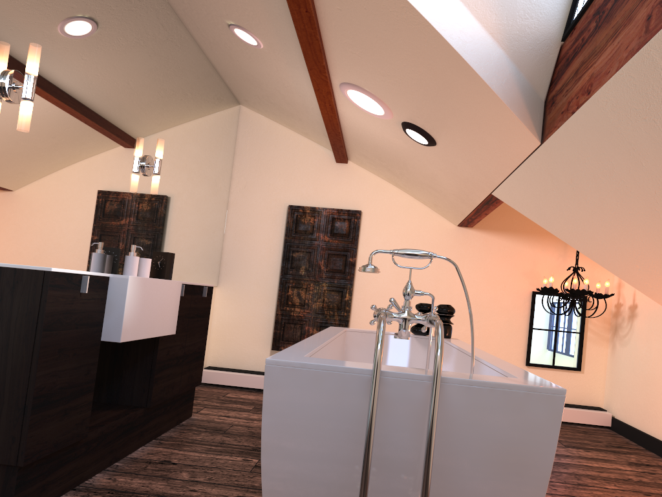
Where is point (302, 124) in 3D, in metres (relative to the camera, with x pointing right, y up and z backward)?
(-0.23, 1.21, -4.74)

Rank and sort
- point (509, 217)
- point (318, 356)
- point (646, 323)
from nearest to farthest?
point (318, 356), point (646, 323), point (509, 217)

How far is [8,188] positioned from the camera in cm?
218

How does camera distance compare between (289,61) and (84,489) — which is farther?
(289,61)

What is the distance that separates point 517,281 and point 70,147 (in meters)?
3.67

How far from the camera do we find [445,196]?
14.0 ft

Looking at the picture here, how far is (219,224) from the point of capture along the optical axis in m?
4.95

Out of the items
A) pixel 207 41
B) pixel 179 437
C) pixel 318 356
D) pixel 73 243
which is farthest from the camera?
pixel 207 41

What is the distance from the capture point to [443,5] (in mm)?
2120

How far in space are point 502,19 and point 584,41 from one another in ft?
1.14

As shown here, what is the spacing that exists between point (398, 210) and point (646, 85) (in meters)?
3.48

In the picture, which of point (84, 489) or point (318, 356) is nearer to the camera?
point (318, 356)

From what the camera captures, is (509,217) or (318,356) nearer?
(318,356)

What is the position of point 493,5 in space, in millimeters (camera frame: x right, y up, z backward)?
(618, 1010, -2178)

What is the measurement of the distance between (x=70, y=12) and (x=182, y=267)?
1997mm

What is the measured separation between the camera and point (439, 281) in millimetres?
4950

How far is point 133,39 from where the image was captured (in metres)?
3.08

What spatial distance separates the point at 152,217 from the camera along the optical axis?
3526 millimetres

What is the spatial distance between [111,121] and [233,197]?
7.43ft

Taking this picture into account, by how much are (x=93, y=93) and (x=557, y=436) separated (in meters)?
2.46

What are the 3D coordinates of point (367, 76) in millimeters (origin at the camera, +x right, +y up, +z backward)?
(187, 996, -2934)

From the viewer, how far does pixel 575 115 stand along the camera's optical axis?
6.58 feet

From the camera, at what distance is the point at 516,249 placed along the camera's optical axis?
4.92 m
